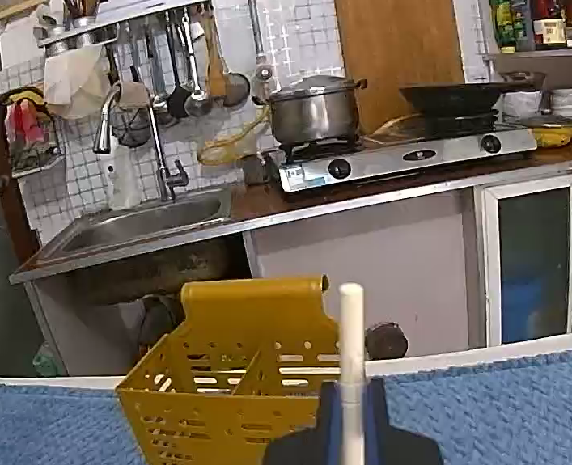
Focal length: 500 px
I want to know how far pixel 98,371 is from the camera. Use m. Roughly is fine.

1.4 m

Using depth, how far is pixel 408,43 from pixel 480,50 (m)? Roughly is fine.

0.3 m

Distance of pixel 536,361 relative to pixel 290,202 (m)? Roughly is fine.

0.8 m

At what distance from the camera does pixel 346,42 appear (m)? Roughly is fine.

1.6 m

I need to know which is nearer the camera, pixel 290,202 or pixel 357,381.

pixel 357,381

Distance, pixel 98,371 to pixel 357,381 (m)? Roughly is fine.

1.5 m

